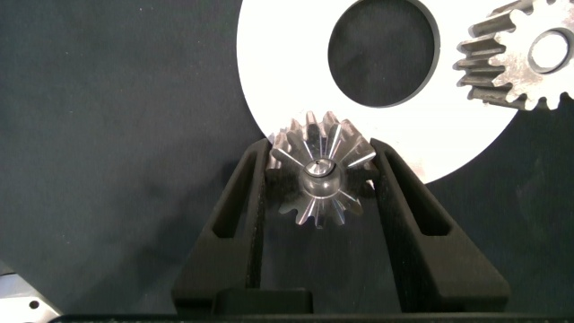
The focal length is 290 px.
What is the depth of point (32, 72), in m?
0.162
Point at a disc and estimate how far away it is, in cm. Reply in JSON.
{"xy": [439, 126], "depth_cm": 13.9}
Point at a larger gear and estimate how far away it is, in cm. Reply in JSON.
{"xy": [517, 64], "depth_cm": 10.5}
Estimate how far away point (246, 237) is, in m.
0.075
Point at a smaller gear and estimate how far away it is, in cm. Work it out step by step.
Position in the image: (321, 156)
Edges: (270, 155), (364, 183)
Span in pixels = √((364 − 270)² + (183 − 155)²) = 98 px
Physical span ≈ 3.5 cm
Distance from the camera = focal length × physical span ÷ span in pixels = 290 × 3.5 ÷ 98 = 10.4 cm
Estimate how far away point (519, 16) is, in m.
0.101
